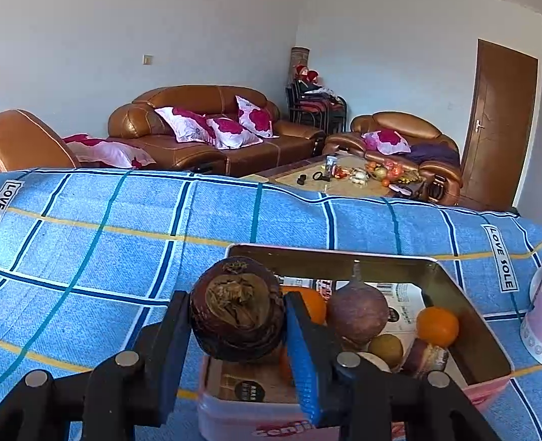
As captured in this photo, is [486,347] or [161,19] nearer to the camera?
[486,347]

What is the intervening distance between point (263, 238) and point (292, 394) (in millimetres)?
160

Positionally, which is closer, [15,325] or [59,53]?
[15,325]

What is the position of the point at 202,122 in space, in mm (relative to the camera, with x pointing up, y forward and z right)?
(756, 2260, -513)

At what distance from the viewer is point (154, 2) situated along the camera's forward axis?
209.6 cm

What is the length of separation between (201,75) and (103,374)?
10.609 ft

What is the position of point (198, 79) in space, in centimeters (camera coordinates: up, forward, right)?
(142.2, 284.4, -70.1)

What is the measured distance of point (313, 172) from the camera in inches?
71.38

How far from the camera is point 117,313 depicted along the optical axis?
0.216 m

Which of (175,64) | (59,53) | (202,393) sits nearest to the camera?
(202,393)

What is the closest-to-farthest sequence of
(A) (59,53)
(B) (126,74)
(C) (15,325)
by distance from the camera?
(C) (15,325) < (A) (59,53) < (B) (126,74)

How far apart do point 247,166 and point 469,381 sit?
2.223 metres

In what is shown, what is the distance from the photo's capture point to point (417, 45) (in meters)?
3.282

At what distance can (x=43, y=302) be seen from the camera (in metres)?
0.205

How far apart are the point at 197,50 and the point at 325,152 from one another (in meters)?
1.708

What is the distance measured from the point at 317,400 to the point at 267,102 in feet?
11.968

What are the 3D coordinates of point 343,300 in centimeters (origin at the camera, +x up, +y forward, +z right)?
(-5.7, 21.3, 5.3)

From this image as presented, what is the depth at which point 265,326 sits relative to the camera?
0.106m

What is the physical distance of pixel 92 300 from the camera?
222 millimetres

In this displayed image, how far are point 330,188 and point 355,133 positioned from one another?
7.295ft

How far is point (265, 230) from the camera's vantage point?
31.0 centimetres

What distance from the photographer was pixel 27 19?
1282 millimetres

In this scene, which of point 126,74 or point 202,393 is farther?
point 126,74
